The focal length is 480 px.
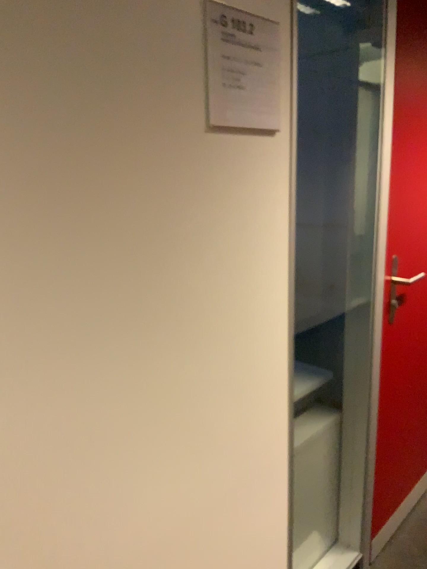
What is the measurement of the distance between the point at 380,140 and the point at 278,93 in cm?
53

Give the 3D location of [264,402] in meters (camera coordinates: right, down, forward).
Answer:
(0.12, 0.29, 1.13)

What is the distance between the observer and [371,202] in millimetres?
1452

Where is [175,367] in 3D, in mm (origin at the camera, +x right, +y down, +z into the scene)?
(-69, 165, 893)

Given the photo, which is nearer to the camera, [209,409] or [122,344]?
[122,344]

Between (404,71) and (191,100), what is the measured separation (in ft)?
3.04

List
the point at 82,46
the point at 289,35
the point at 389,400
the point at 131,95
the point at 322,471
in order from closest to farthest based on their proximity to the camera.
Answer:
1. the point at 82,46
2. the point at 131,95
3. the point at 289,35
4. the point at 322,471
5. the point at 389,400

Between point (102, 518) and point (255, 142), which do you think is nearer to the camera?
point (102, 518)

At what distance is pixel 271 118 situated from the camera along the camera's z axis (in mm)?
1012

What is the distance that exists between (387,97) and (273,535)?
125cm

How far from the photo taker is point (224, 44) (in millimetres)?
877

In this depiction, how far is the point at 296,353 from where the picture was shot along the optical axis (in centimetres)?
272

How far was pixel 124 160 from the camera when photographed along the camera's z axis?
0.75 meters

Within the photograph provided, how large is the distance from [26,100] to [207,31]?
0.37 meters

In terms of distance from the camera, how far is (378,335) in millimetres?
1583

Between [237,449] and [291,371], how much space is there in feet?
1.11

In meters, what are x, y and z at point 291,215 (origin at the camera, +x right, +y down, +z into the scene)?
(0.19, -0.15, 1.14)

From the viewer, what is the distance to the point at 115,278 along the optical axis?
765 millimetres

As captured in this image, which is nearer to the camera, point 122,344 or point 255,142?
point 122,344

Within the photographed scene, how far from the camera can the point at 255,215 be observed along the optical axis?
40.1 inches

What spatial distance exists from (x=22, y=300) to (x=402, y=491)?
1.87 meters

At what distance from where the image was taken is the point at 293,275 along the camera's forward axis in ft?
7.89

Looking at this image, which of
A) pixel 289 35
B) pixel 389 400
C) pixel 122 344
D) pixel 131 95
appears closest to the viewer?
pixel 131 95
